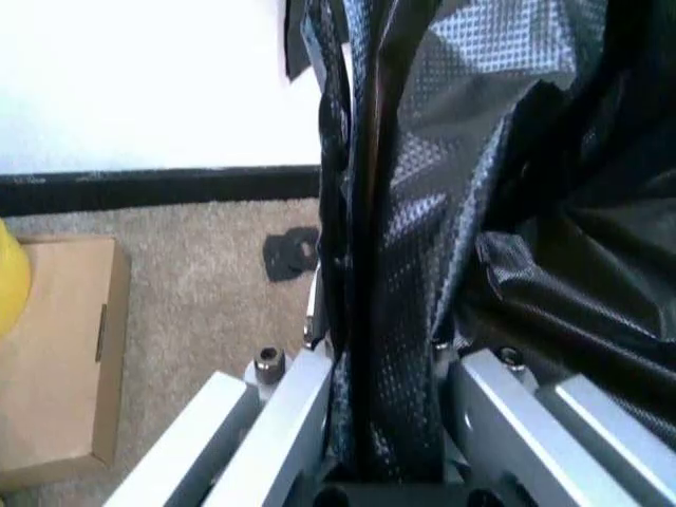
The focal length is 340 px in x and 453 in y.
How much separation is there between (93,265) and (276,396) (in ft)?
1.29

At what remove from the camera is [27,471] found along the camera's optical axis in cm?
29.9

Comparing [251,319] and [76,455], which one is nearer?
[76,455]

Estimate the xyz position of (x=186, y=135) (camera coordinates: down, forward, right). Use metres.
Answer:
(-0.115, 0.433, -0.190)

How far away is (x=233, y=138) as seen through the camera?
45.4 cm

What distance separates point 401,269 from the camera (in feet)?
0.27

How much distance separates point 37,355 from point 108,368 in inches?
2.33

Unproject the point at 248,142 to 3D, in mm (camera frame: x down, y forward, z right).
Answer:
(-116, 463, -118)

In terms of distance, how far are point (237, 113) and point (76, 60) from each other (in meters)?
0.16

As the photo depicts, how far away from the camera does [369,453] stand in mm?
90

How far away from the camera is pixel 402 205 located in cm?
8.1

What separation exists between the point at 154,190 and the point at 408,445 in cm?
48.1

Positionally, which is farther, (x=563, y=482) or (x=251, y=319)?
(x=251, y=319)

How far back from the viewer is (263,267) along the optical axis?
19.12 inches

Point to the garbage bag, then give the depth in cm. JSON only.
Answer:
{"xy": [390, 264], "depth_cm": 8.2}

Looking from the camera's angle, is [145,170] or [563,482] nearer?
[563,482]

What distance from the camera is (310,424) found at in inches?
2.94

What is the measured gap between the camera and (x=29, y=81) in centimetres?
34.6
